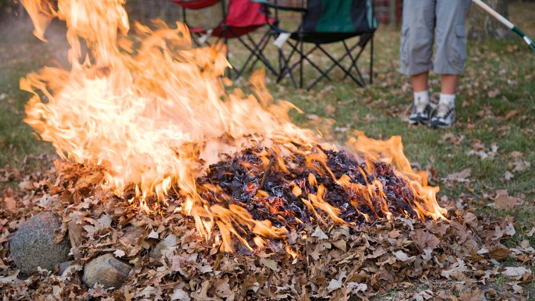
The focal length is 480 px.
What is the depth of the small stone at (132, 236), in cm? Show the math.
Edges: (138, 227), (132, 245)
True size ~ 11.2 cm
Size in the image = sqrt((138 - 132)**2 + (245 - 227)**2) = 19 px
Depth = focal length * true size / size in the image = 480 * 11.2 / 19 = 282.9 cm
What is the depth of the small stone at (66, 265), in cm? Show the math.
Edges: (58, 275), (73, 260)
True size ~ 12.2 cm
Size in the image = sqrt((73 - 58)**2 + (275 - 260)**2) = 21 px
Depth = focal length * true size / size in the image = 480 * 12.2 / 21 = 278.9 cm
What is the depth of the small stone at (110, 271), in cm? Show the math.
Edges: (83, 268), (132, 268)
True size ~ 26.4 cm
Size in the image = 132 - 83 = 49 px
Depth = focal length * true size / size in the image = 480 * 26.4 / 49 = 258.6 cm
